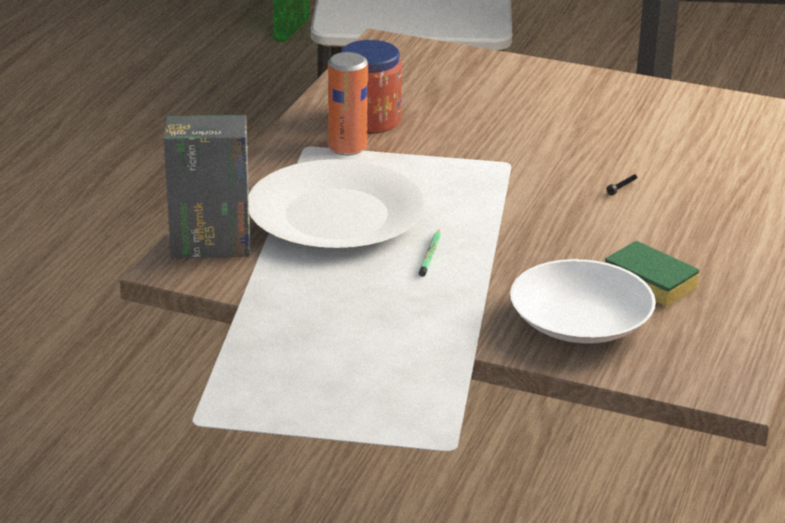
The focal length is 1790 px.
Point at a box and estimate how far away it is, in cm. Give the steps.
Position in the image: (207, 185)
Endpoints: (204, 116), (209, 257)
Apparent span = √((209 − 204)² + (257 − 116)²) = 141 px
Physical span ≈ 17.7 cm
Distance = focal length × physical span / apparent span = 1790 × 17.7 / 141 = 224.7 cm
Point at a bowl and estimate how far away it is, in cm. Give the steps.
Position in the image: (582, 300)
Endpoints: (512, 301), (654, 301)
Apparent span = 654 − 512 = 142 px
Physical span ≈ 16.6 cm
Distance = focal length × physical span / apparent span = 1790 × 16.6 / 142 = 209.3 cm
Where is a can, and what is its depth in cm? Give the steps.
Position in the image: (347, 104)
Endpoints: (347, 52), (347, 154)
Apparent span = 154 − 52 = 102 px
Physical span ≈ 14.0 cm
Distance = focal length × physical span / apparent span = 1790 × 14.0 / 102 = 245.7 cm
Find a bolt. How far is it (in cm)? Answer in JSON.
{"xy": [614, 188], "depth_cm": 235.8}
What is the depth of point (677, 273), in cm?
215.0
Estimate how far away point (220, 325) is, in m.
3.720
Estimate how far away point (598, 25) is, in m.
5.064
